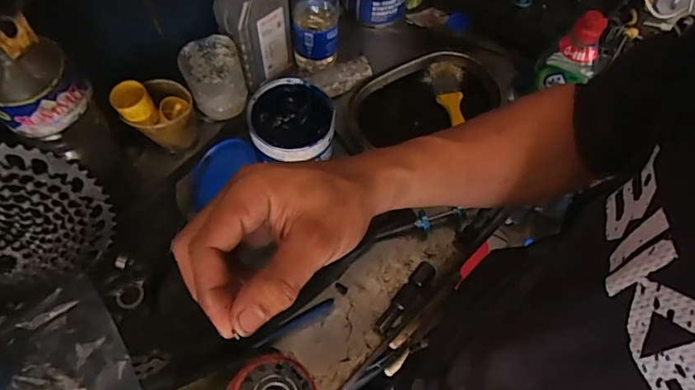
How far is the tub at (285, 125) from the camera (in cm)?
59.2
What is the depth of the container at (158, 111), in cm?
58.3
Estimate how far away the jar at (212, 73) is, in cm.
62.2
